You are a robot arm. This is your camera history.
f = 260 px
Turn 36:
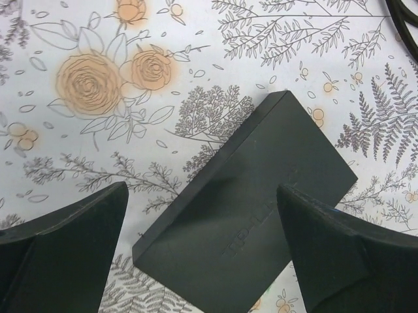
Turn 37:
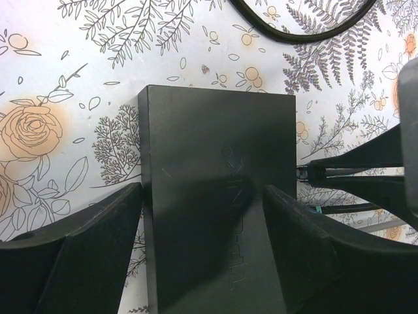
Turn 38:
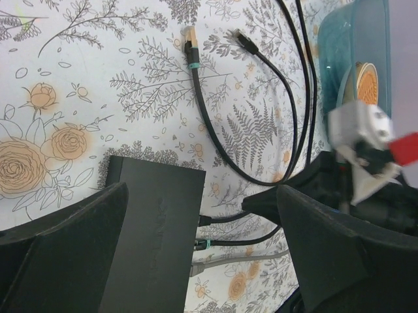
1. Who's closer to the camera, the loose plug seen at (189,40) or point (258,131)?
loose plug seen at (189,40)
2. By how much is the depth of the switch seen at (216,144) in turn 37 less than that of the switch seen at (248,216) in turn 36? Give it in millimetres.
39
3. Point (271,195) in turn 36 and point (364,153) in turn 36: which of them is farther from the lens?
point (364,153) in turn 36
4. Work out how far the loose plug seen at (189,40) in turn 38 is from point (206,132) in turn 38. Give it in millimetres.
104
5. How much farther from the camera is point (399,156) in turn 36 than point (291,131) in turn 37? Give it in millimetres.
85
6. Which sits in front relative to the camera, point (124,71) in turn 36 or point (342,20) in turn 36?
point (124,71) in turn 36
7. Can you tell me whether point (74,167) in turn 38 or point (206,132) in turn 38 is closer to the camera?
point (74,167) in turn 38
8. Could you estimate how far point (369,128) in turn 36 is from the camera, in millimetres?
236
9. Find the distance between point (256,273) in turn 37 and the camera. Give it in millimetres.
160
